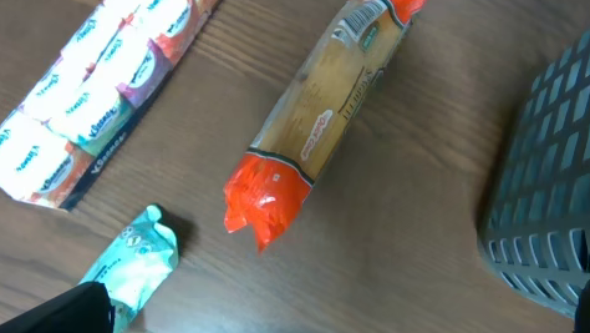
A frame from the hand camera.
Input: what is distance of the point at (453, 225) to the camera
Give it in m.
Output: roughly 0.379 meters
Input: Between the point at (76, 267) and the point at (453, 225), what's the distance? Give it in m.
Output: roughly 0.342 meters
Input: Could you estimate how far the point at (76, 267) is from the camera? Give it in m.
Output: roughly 0.353 meters
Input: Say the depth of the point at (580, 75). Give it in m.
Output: roughly 0.278 meters
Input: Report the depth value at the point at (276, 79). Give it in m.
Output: roughly 0.402 meters
